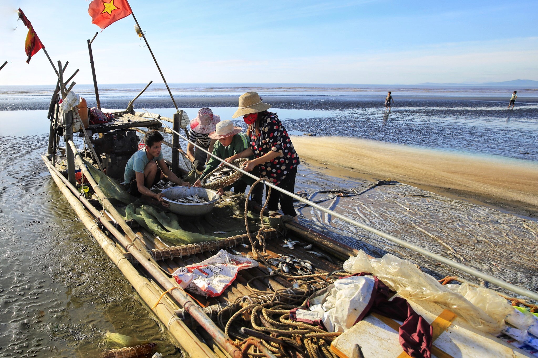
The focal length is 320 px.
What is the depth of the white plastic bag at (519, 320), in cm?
196.8
